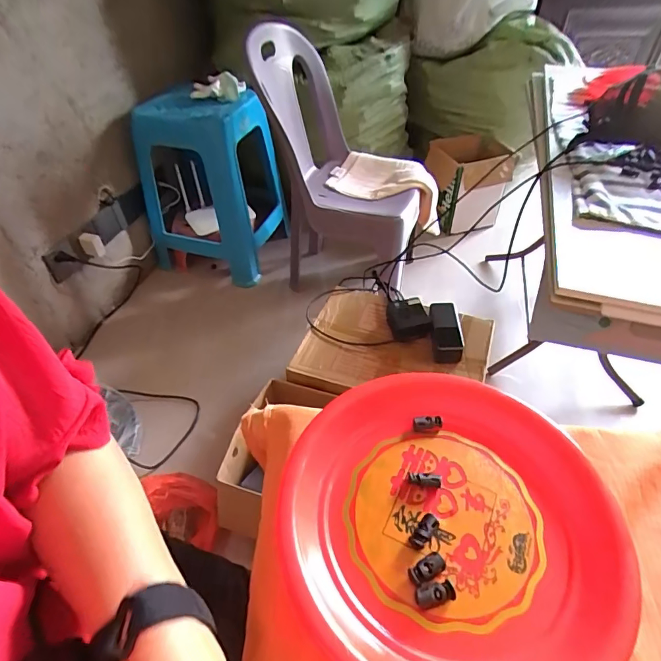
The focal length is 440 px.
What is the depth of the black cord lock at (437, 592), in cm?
31.1
